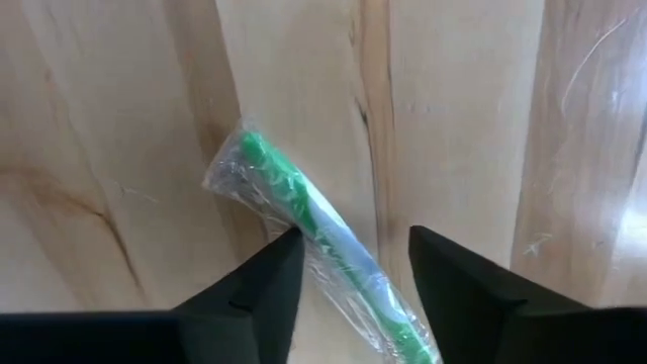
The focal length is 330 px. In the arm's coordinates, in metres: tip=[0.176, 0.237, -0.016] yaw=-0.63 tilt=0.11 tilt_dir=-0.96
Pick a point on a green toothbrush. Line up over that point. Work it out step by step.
Green toothbrush: pixel (302, 218)
Going straight down, the gripper lands at: (361, 237)
Offset right in the image ≈ -0.019 m
Offset up in the image ≈ 0.013 m
Image right, in the arm's axes = (cos(yaw), sin(yaw)) = (cos(-0.63), sin(-0.63)) = (0.808, -0.589)
Image up, in the arm's axes = (-sin(yaw), cos(yaw)) = (0.589, 0.808)
Move = offset right × image right + offset up × image up = -0.019 × (0.808, -0.589) + 0.013 × (0.589, 0.808) = (-0.008, 0.022) m
Target = tip + move = (0.176, 0.237) + (-0.008, 0.022) = (0.168, 0.259) m
Distance to move = √((-0.008)² + 0.022²) = 0.023 m
Lined up before the move (within 0.02 m)? 0.023 ≥ 0.02, so no
